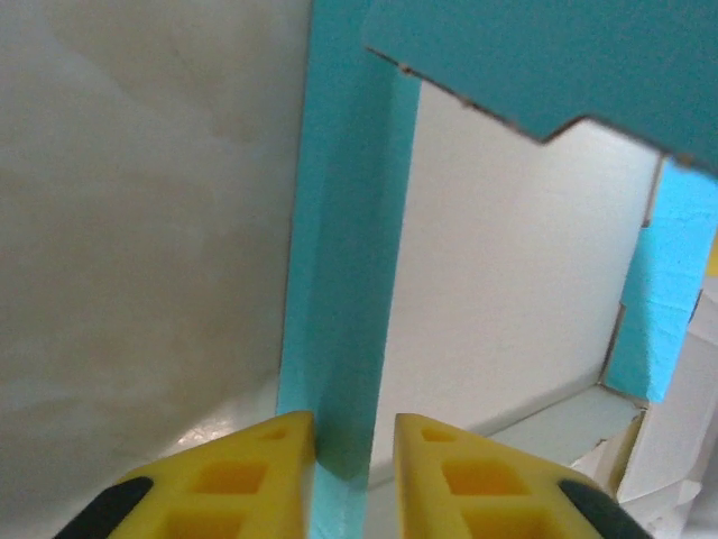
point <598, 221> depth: 183 millimetres
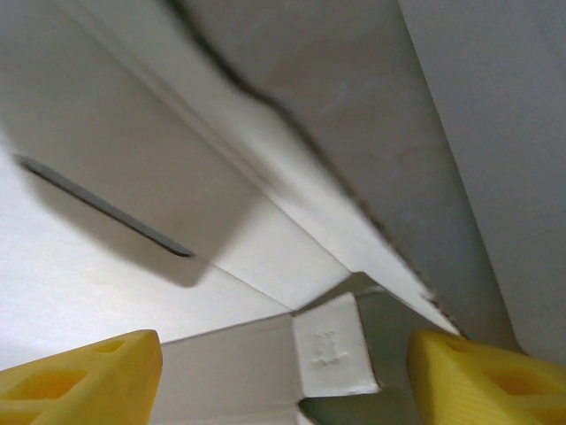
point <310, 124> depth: 118 millimetres
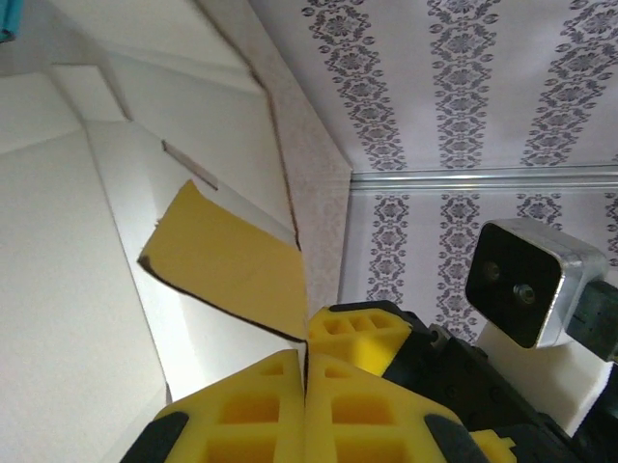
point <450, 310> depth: 692 millimetres
